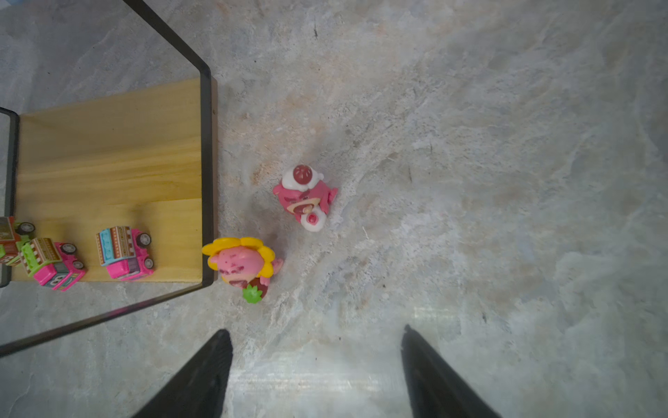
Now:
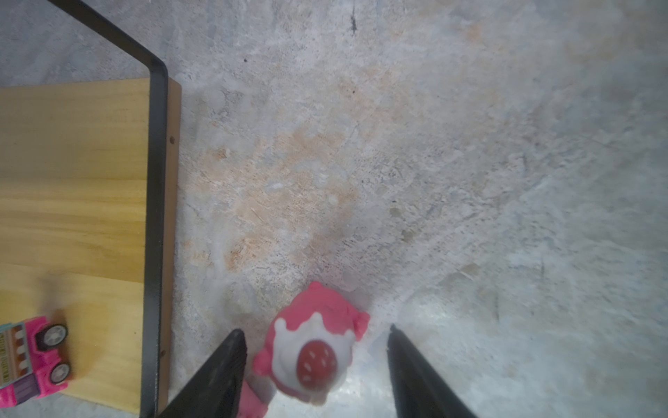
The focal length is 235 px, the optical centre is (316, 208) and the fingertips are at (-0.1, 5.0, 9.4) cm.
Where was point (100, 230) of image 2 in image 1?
[171, 171]
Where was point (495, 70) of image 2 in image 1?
[394, 46]
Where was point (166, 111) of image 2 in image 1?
[210, 94]
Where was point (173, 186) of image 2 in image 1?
[215, 139]
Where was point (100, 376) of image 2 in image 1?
[174, 263]
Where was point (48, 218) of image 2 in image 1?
[135, 171]
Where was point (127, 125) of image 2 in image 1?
[186, 106]
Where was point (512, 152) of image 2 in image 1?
[407, 87]
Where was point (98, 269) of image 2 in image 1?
[170, 195]
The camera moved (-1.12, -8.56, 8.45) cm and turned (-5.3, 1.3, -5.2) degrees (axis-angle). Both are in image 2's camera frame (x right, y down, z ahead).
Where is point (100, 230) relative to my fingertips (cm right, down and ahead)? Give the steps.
Same point in image 1: (171, 171)
Lens distortion: small
Corrected for the turn = (171, 171) rotated by (5.3, -1.3, 5.2) degrees = (165, 134)
Disparity in y = 134 - 230 = -96 px
Pixels from centre = 134 - 208 = -74 px
Depth = (focal length × move down - pixels from centre × move ahead) / disparity = (235 × (-8.56) - (-74) × 8.45) / (-96) = (-2011.6 - (-625.3)) / (-96) = -1386.3 / (-96) = 14.4 cm
Right of the camera = (x - centre x) × depth / focal length = (100 - 316) × 14.4 / 235 = -13.2 cm
Down from the camera = (y - centre y) × depth / focal length = (230 - 208) × 14.4 / 235 = 1.3 cm
From the fingertips = (right, down, depth) - fingertips = (-13.2, 1.3, 14.4) - (-0.1, 5.0, 9.4) = (-13.1, -3.7, 5.0) cm
If I closed now, would that point be between the fingertips? no
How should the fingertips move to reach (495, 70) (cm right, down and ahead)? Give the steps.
Same point in image 1: (394, 46)
Lens distortion: small
Corrected for the turn = (394, 46) rotated by (5.3, -1.3, 5.2) degrees = (410, 22)
Disparity in x = 410 - 495 = -85 px
Pixels from centre = 410 - 316 = 94 px
Depth = (focal length × move right - pixels from centre × move ahead) / disparity = (235 × (-1.12) - 94 × 8.45) / (-85) = (-263.2 - 794.3) / (-85) = -1057.5 / (-85) = 12.4 cm
Right of the camera ≈ 9.5 cm
Down from the camera ≈ -6.8 cm
From the fingertips = (right, down, depth) - fingertips = (9.5, -6.8, 12.4) - (-0.1, 5.0, 9.4) = (9.6, -11.8, 3.0) cm
If I closed now, would that point be between the fingertips? no
